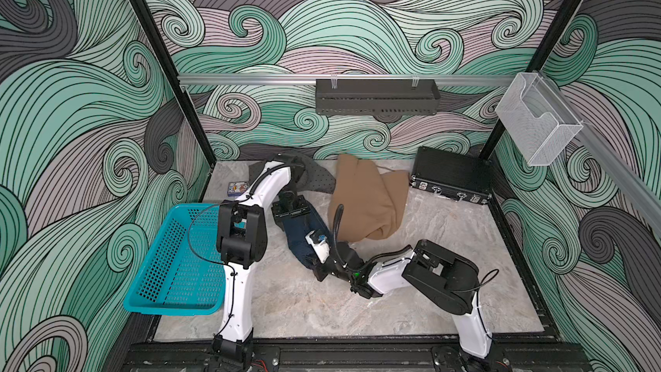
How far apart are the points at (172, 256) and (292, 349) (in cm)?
49.0
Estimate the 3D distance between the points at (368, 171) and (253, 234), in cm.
69.7
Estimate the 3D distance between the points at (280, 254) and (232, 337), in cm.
34.0
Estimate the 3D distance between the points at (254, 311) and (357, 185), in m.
0.575
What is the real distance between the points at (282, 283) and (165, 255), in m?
0.382
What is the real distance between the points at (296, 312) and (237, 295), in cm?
27.7
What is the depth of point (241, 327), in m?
0.638
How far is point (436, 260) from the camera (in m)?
0.586
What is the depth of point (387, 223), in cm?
97.2
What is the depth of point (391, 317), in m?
0.827
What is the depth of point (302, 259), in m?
0.893
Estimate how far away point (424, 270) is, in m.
0.535
